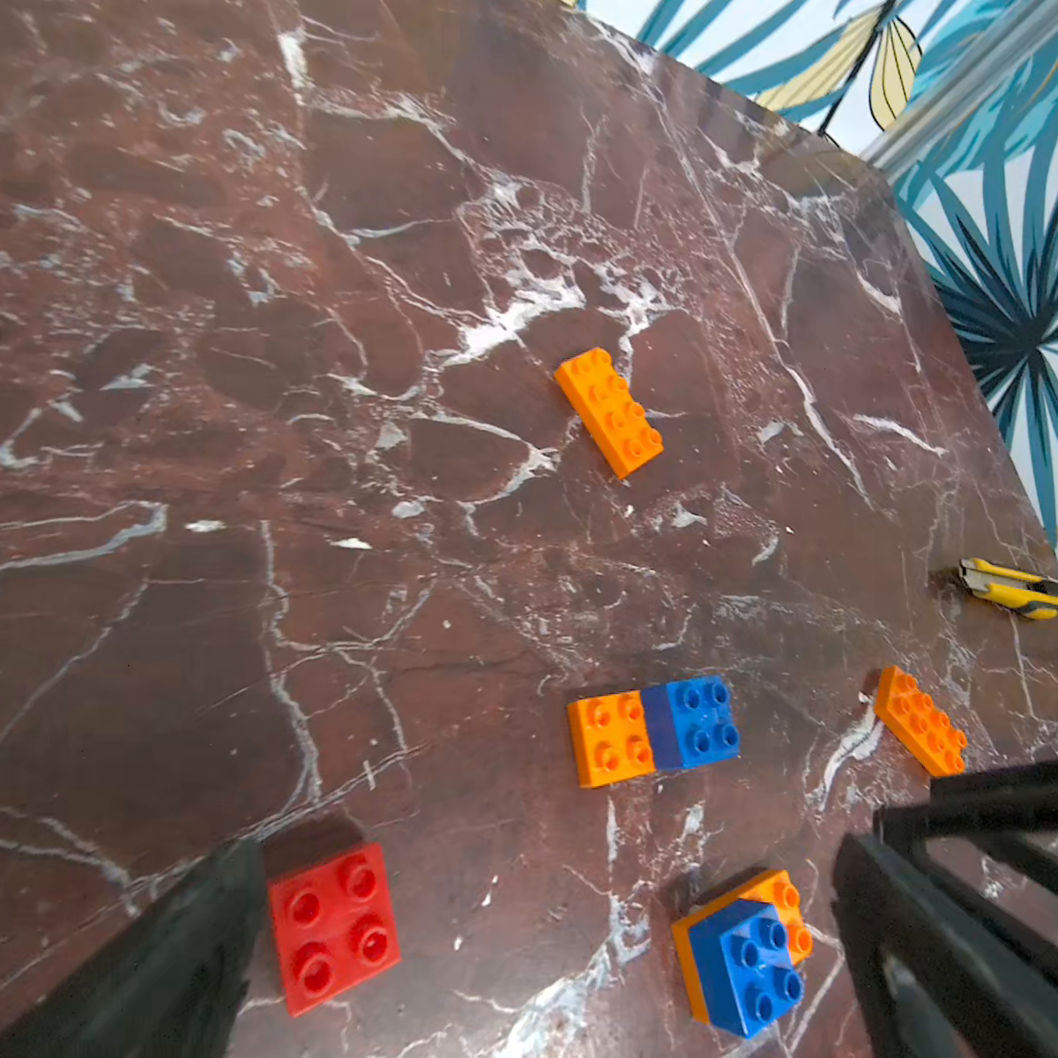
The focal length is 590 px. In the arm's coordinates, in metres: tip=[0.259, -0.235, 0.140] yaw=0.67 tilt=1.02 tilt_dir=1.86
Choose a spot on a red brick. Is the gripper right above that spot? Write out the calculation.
Red brick: pixel (335, 923)
Going straight down, the gripper lands at: (359, 847)
Error right in the image ≈ -0.004 m
Error up in the image ≈ -0.018 m
Image right, in the arm's axes = (cos(yaw), sin(yaw)) = (cos(0.67), sin(0.67)) = (0.784, 0.621)
Image up, in the arm's axes = (-sin(yaw), cos(yaw)) = (-0.621, 0.784)
Move = error right × image right + error up × image up = -0.004 × (0.784, 0.621) + (-0.018) × (-0.621, 0.784) = (0.008, -0.017) m
Goal = tip + move = (0.259, -0.235) + (0.008, -0.017) = (0.267, -0.252) m
Distance to move = √(0.008² + (-0.017)²) = 0.019 m
Lined up (within 0.02 m)? 0.019 < 0.02, so yes
